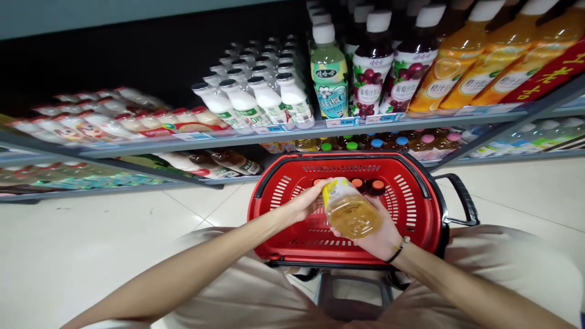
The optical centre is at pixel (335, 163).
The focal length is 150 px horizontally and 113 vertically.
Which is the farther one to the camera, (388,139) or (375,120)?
(388,139)

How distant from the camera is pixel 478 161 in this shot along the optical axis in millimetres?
665

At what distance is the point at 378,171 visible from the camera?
1.817 ft

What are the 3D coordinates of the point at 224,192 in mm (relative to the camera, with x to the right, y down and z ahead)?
(-633, 221, 831)

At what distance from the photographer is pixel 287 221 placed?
27.1 cm

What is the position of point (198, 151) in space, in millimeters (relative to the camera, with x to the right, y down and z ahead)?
(-502, -55, 534)

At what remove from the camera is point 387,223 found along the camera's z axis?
0.242 m

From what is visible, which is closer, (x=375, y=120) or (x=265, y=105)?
(x=265, y=105)

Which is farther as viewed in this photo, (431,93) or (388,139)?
(388,139)

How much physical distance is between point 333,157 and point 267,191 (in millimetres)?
248

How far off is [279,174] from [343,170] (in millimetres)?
226

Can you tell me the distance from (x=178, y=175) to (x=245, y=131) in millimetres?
634

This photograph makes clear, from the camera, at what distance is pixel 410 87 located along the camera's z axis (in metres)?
0.270

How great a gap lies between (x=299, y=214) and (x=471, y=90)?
46.4 cm

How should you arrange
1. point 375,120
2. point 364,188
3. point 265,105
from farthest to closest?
point 364,188 > point 375,120 > point 265,105

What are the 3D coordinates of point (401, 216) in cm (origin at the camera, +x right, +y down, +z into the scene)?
(22.6, 24.2, 49.4)

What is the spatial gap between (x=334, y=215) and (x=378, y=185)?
33.5cm

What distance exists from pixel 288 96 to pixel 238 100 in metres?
0.094

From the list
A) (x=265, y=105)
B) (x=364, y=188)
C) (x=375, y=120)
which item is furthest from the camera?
(x=364, y=188)

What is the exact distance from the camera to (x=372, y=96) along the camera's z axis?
283mm

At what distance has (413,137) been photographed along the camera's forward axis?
0.582m

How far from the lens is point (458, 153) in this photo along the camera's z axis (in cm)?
60.3

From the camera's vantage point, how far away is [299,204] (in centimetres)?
28.4
